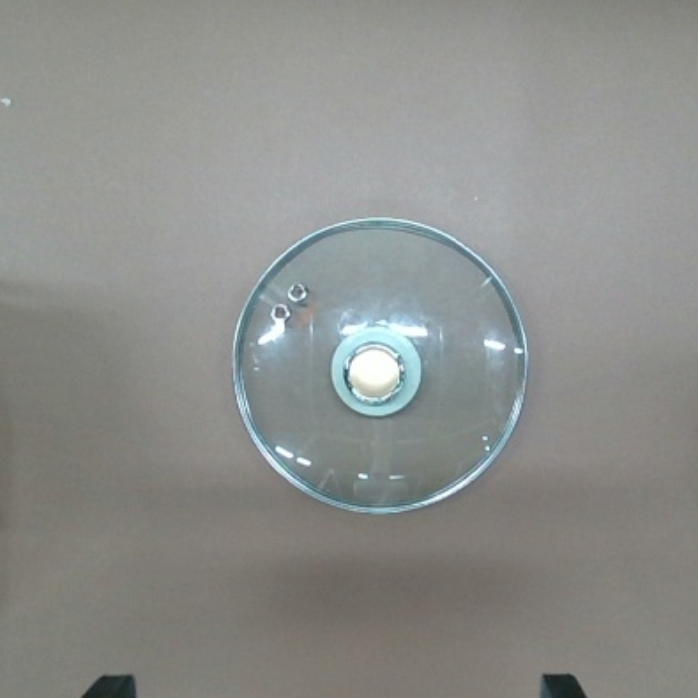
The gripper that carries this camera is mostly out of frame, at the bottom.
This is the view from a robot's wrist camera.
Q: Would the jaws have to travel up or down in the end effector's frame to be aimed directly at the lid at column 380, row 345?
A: up
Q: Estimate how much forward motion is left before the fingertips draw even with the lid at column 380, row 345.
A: approximately 0.360 m
